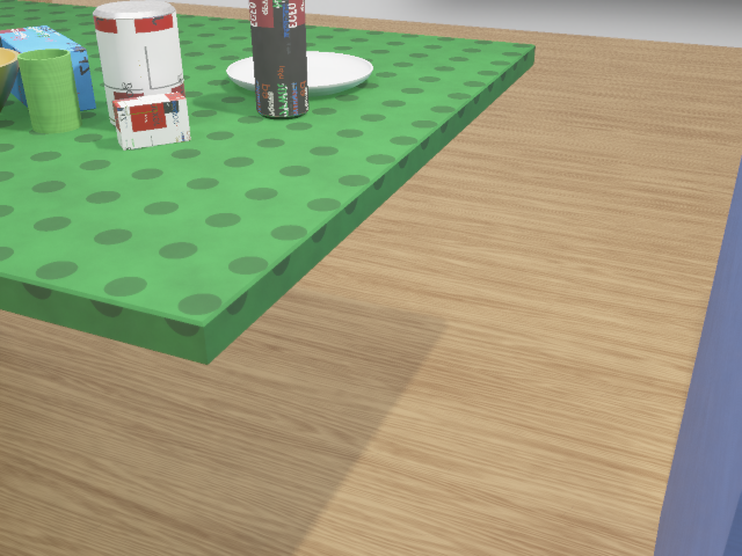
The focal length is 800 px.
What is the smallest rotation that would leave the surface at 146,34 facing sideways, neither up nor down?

0 deg

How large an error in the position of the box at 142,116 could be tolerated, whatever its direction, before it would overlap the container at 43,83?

6.6 centimetres

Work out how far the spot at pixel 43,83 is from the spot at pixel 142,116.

10.8 centimetres

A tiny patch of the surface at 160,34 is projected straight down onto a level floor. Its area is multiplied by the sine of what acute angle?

0 deg

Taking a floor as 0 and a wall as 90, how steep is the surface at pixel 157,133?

90 deg

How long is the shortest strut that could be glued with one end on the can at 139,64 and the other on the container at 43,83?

2.7 centimetres

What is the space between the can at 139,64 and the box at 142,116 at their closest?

1.4 centimetres

